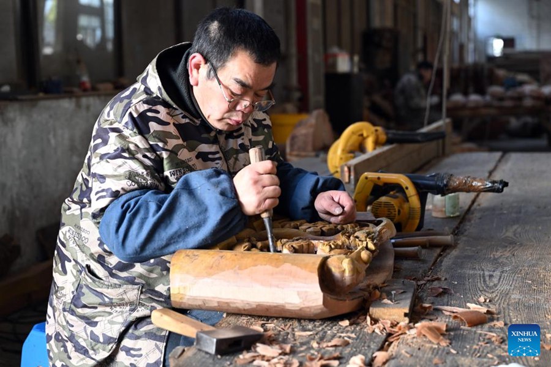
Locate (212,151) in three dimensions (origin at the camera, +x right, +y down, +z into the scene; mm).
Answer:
(-197, -100, 2051)

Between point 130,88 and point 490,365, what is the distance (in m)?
1.28

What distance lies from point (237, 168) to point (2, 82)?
3171mm

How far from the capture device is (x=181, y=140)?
1.93 m

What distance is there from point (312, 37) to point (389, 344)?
29.8ft

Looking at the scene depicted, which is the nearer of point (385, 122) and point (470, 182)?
point (470, 182)

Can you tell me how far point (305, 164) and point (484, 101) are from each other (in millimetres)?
8293

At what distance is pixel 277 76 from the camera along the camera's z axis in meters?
9.12

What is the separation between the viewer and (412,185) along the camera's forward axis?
2607mm

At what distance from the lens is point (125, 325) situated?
1.81 m

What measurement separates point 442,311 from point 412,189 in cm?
98

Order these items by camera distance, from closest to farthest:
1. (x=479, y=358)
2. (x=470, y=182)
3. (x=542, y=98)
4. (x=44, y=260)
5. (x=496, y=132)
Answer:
1. (x=479, y=358)
2. (x=470, y=182)
3. (x=44, y=260)
4. (x=542, y=98)
5. (x=496, y=132)

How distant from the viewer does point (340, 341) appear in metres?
1.49

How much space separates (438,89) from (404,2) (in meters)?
6.59

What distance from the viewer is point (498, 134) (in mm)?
14773

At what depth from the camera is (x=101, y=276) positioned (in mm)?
1866

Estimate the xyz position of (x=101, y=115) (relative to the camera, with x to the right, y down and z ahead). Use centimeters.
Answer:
(-51, -20, 192)

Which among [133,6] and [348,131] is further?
[133,6]

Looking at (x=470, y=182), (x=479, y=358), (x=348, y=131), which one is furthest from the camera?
(x=348, y=131)

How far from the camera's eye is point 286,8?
9547 millimetres

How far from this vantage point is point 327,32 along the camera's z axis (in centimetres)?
1192

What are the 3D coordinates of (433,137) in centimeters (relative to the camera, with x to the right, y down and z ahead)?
(92, -27, 383)

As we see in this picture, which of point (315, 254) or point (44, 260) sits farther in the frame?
point (44, 260)
